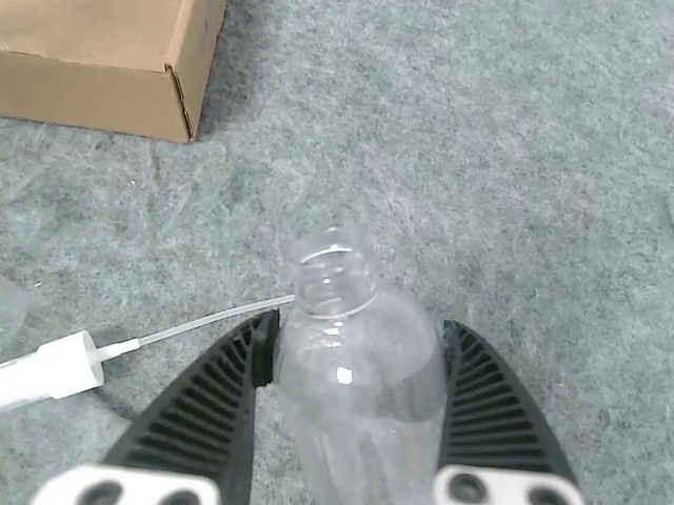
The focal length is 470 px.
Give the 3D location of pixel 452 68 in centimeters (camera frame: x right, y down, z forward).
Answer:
(6.1, -10.8, 27.9)

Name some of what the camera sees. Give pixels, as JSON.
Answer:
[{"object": "open-necked clear bottle", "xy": [352, 348]}]

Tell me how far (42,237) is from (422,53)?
221 millimetres

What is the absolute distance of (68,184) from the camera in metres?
0.220

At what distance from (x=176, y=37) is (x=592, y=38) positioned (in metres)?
0.259

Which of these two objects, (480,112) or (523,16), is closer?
(480,112)

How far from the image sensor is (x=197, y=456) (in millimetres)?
84

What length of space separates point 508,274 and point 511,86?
118 mm

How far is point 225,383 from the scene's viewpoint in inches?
4.06

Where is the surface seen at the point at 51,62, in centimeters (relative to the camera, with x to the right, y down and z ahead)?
(-11.6, -7.4, 18.5)

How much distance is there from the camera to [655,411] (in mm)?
229

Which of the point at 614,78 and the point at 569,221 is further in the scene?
the point at 614,78

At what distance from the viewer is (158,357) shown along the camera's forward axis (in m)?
0.202

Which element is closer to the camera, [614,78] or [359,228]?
[359,228]

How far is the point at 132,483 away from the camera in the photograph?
7.2cm

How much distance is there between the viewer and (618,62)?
303 mm

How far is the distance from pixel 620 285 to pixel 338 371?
191 mm

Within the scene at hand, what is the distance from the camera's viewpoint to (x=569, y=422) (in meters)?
0.220
